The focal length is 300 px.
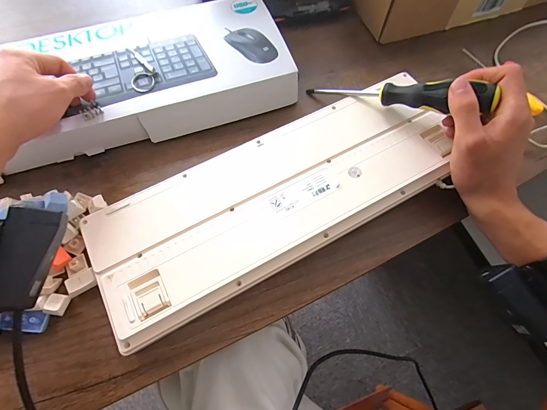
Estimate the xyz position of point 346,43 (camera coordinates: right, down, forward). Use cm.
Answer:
(10.6, -23.3, 43.8)

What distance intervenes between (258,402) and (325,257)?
0.512 ft

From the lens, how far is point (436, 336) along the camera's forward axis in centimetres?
100.0

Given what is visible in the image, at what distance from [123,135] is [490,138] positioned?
1.202 feet

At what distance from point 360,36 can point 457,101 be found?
232 mm

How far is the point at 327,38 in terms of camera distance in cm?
43.8

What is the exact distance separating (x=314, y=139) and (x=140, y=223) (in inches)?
7.91

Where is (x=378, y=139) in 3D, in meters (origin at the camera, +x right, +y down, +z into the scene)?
(0.114, -0.071, 0.331)

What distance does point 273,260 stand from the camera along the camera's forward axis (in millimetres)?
284

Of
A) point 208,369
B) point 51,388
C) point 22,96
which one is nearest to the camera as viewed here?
point 22,96

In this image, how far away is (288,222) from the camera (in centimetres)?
29.3

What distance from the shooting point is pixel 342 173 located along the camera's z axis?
1.025ft

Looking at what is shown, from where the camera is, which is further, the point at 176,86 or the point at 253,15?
the point at 253,15

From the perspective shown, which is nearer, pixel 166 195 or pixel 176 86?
pixel 166 195

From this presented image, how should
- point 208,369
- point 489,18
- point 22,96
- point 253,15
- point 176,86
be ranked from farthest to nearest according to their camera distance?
point 489,18 → point 253,15 → point 176,86 → point 208,369 → point 22,96

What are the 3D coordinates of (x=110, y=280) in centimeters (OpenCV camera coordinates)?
(-14.4, 6.7, 27.0)

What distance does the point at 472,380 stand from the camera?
925mm

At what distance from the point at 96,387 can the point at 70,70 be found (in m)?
0.297

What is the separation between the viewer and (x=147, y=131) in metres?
0.342

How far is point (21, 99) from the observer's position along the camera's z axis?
0.228 meters

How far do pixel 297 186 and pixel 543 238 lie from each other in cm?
22.5

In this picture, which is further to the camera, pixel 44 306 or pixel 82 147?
pixel 82 147

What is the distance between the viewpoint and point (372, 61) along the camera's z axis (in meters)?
0.426
